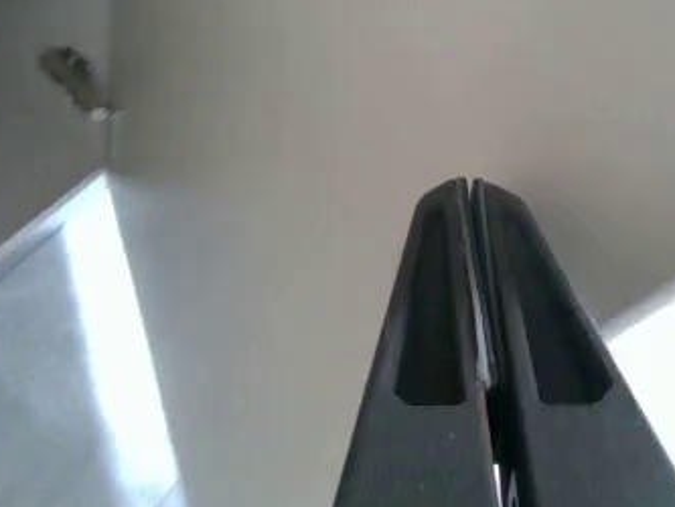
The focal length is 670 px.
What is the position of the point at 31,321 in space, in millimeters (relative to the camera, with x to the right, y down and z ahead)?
(-308, 68, 716)

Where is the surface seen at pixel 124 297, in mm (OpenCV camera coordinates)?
(-230, 47, 761)

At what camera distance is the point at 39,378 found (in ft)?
2.277

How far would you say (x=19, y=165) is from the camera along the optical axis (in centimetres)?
65.2

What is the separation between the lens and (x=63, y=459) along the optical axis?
0.666 m

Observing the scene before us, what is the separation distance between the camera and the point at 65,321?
0.727 metres

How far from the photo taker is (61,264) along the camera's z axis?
0.755m

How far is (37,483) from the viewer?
2.133ft

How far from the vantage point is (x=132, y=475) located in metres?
0.681

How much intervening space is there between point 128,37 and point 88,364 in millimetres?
361

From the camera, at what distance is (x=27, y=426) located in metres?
0.669

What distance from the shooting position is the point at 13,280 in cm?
73.1

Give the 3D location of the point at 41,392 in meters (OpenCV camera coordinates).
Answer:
(-0.286, 0.135, 0.688)
